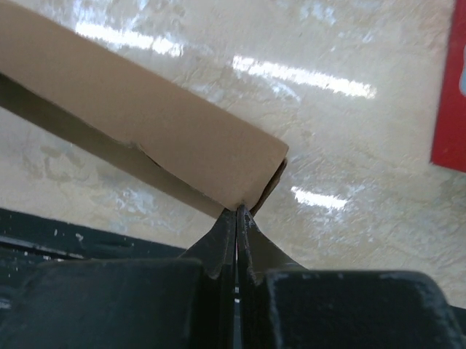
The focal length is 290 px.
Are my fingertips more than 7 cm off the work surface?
Yes.
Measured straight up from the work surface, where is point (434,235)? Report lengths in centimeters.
Roughly 0.0 cm.
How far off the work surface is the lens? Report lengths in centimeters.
Roughly 25.3 cm.
